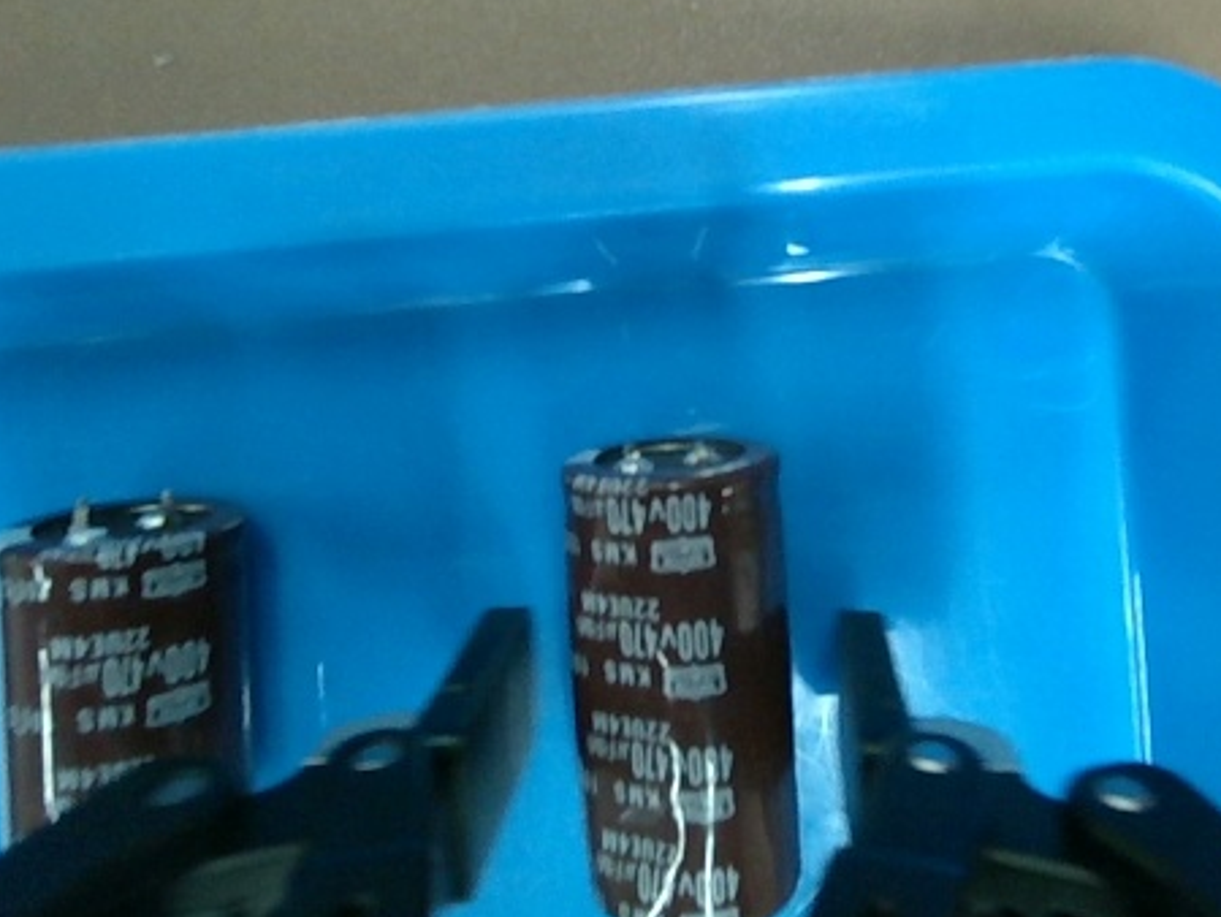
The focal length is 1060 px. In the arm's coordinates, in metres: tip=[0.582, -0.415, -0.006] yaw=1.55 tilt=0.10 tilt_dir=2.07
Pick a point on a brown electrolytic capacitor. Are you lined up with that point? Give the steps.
Brown electrolytic capacitor: at (679, 674)
Spot straight below the gripper: (680, 702)
Error right in the picture ~ 0.000 m
Error up in the picture ~ 0.018 m
Picture right, in the arm's axes = (cos(yaw), sin(yaw)) = (cos(1.55), sin(1.55)) = (0.021, 1.000)
Picture up, in the arm's axes = (-sin(yaw), cos(yaw)) = (-1.000, 0.021)
Move = error right * picture right + error up * picture up = 0.000 * (0.021, 1.000) + 0.018 * (-1.000, 0.021) = (-0.018, 0.000) m
Target = tip + move = (0.582, -0.415) + (-0.018, 0.000) = (0.564, -0.415) m
Distance to move = sqrt((-0.018)**2 + 0.000**2) = 0.018 m
Lined up (within 0.02 m)? 0.018 < 0.02, so yes
